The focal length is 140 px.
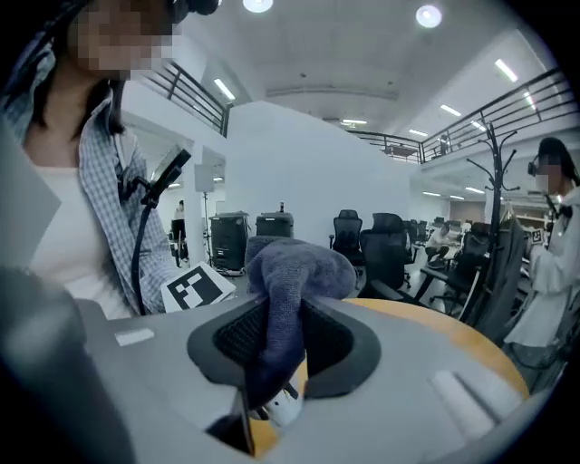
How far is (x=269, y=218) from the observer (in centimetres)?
186.7

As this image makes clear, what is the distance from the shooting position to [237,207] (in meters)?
2.460

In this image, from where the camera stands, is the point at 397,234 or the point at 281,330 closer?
the point at 281,330

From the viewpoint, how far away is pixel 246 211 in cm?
243.9

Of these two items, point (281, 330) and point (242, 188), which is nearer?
point (281, 330)

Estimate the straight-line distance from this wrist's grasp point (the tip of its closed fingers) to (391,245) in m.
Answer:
1.130

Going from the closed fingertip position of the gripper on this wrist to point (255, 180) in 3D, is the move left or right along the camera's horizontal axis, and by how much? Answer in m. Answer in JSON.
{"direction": "left", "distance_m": 0.615}

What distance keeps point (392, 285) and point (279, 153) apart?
247.6 centimetres

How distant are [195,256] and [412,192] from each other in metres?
5.795

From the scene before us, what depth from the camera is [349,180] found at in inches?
86.23

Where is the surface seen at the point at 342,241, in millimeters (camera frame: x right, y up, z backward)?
(875, -243, -2173)

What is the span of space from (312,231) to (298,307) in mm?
2259

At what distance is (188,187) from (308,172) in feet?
6.572

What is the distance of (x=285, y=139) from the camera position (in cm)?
224.0

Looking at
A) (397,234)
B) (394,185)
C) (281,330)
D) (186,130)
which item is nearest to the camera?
(281,330)

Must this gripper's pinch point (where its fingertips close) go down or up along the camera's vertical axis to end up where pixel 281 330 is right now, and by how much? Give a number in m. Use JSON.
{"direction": "down", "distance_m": 0.022}

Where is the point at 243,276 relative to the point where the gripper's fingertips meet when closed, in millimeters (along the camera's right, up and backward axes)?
(-721, -739, -1925)

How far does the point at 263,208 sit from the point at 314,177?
1.047m

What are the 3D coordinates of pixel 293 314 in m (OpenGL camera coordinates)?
(0.003, -0.063, -0.089)

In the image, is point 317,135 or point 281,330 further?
point 317,135

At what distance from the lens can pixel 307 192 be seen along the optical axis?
2284mm

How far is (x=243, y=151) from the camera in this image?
2.360 metres

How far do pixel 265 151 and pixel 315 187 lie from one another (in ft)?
3.684

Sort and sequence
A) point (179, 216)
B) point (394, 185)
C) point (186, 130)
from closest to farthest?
point (186, 130), point (394, 185), point (179, 216)

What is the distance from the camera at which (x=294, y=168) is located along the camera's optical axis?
2.272 m

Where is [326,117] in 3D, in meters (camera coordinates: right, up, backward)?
(1.525, 4.475, -4.599)

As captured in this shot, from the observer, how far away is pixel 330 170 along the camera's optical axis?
221.1 centimetres
